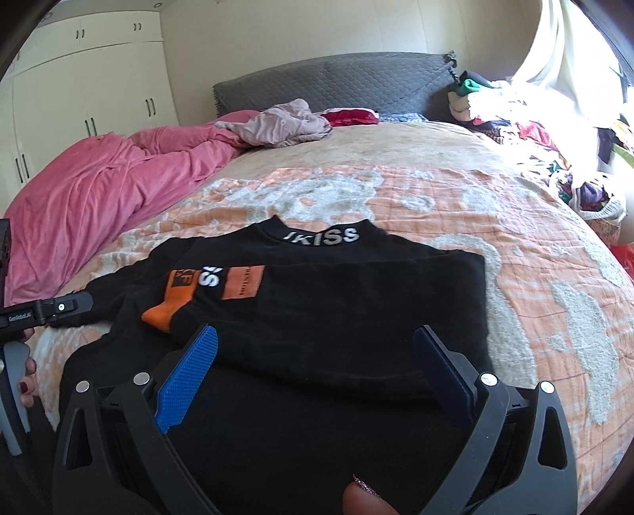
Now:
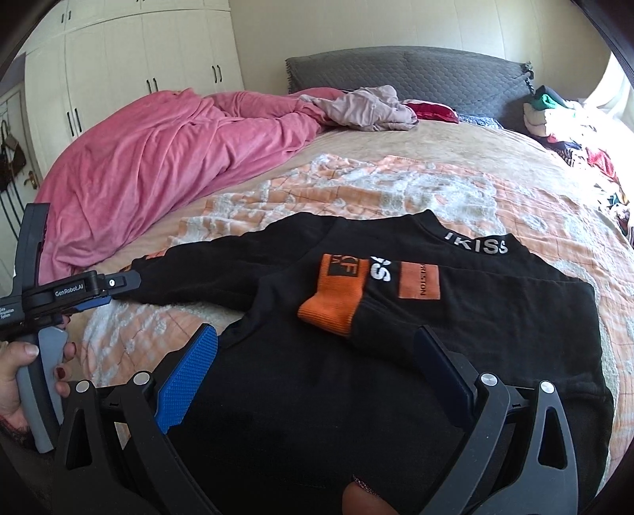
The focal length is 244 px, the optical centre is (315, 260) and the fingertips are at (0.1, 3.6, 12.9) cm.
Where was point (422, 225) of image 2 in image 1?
[265, 230]
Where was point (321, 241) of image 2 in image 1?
[178, 260]
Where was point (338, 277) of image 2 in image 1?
[178, 287]
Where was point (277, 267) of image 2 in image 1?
[144, 286]
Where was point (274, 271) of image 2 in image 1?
[139, 289]
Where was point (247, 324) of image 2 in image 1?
[112, 333]
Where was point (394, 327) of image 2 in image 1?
[197, 323]
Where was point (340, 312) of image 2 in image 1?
[166, 315]
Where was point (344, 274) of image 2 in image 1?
[181, 284]
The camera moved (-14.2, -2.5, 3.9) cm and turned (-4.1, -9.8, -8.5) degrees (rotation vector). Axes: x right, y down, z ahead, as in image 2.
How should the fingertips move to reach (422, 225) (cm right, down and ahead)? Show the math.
In image 1: (265, 230)
Lens distortion: too large to triangulate
Depth by eye: about 28.8 cm
Right of the camera: about 13.8 cm
Down from the camera: about -4.4 cm
From the fingertips = (right, down, depth) - fingertips = (13.8, -4.4, 28.8) - (0.1, 3.6, 12.9) = (13.7, -8.0, 15.9) cm
Between the fingers? no
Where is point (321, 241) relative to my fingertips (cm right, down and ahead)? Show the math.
In image 1: (178, 260)
Lens distortion: too large to triangulate
Depth by eye: about 29.6 cm
Right of the camera = (x - centre x) * depth / focal length = (321 - 315) * 29.6 / 244 = 0.7 cm
Down from the camera = (y - centre y) * depth / focal length = (241 - 260) * 29.6 / 244 = -2.3 cm
From the fingertips = (right, down, depth) - fingertips = (0.7, -2.3, 29.6) - (0.1, 3.6, 12.9) = (0.6, -5.9, 16.7) cm
Between the fingers? no
